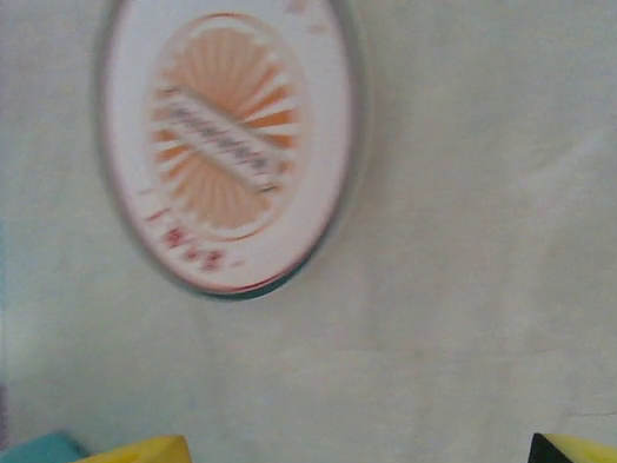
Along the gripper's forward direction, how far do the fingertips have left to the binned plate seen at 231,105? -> 18.4cm.
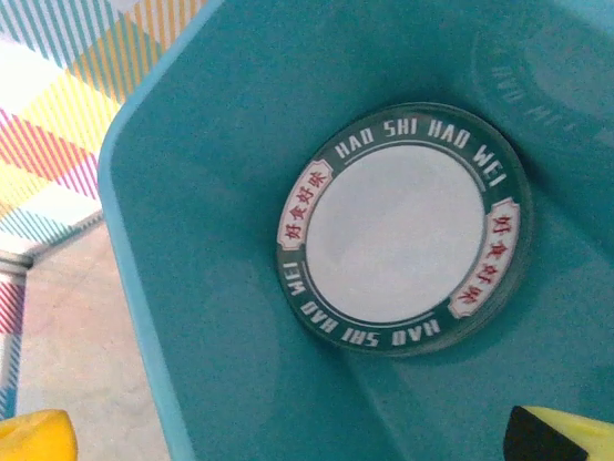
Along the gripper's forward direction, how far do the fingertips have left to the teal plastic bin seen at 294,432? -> 11.1cm.
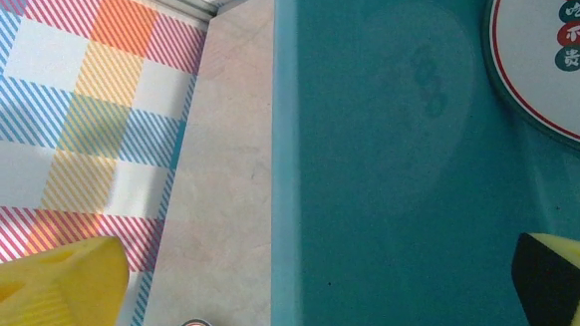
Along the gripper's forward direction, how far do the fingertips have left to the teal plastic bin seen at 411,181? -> 6.2cm.
